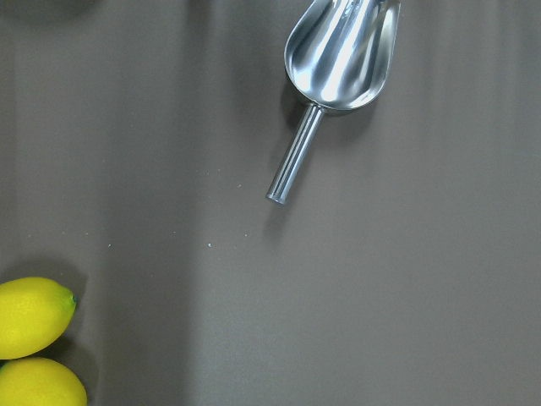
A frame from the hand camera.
pixel (368, 203) camera distance:
40.1 centimeters
depth margin pixel (471, 114) over pixel (8, 353):
7.7 centimeters
distance between pixel (337, 191) and pixel (202, 52):
19.5 centimeters
3D distance between pixel (516, 348) and pixel (8, 353):
48.9 centimeters
est. distance pixel (471, 114) to pixel (368, 203):
14.2 centimeters
